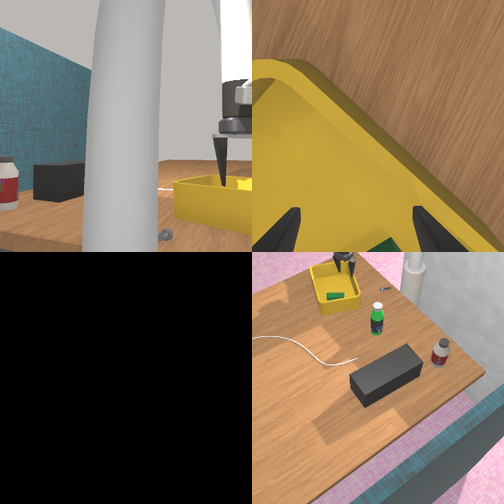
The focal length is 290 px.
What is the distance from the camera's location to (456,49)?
0.593 ft

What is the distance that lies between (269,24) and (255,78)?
0.068m

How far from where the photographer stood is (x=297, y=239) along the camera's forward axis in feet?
0.641

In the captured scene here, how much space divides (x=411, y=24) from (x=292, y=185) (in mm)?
125

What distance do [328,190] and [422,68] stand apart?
9.9cm

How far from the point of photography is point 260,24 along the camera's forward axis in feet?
0.540

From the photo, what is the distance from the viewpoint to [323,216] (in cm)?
19.3

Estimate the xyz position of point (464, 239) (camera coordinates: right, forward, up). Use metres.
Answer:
(0.040, 0.139, -0.053)

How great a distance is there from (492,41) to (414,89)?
5.5 cm

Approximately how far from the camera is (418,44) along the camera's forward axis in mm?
177

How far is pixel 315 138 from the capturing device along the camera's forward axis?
0.593 ft

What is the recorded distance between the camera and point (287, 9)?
165mm

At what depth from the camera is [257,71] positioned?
0.112 metres

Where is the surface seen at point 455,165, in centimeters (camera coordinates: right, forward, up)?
(5.1, 19.8, -2.6)

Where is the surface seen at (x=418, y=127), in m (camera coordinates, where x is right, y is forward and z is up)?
(0.026, 0.189, -0.001)

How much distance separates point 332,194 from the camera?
0.190 metres
